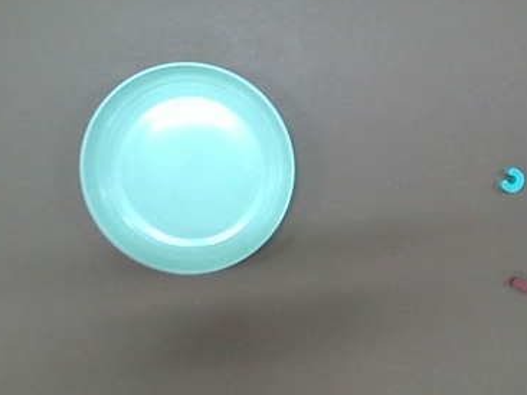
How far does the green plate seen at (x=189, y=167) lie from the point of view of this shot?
53.8 centimetres.
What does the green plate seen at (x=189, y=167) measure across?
19.9 centimetres.
